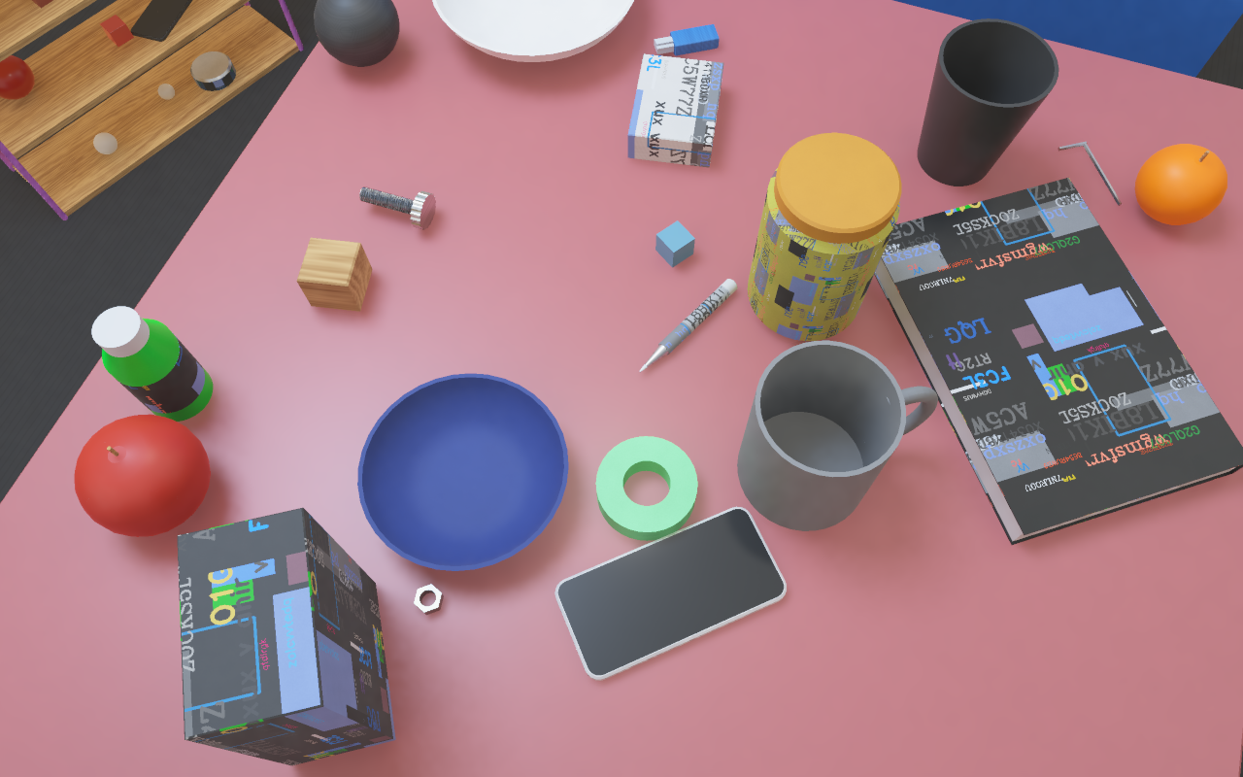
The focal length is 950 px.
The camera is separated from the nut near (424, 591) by 0.618 metres.
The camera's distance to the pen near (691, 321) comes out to 0.698 metres.
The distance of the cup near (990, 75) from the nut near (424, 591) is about 0.569 metres.
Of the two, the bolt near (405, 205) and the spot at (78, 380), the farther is the spot at (78, 380).
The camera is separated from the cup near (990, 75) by 0.735 metres.
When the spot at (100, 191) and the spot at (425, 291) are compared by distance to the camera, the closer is the spot at (425, 291).
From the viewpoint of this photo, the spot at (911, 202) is 0.756 metres away.
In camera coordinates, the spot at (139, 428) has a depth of 0.600 metres.
